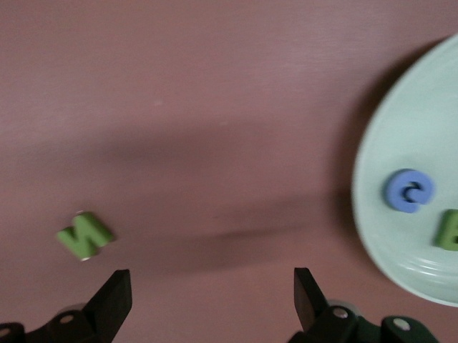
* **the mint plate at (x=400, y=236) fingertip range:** 0.150 m
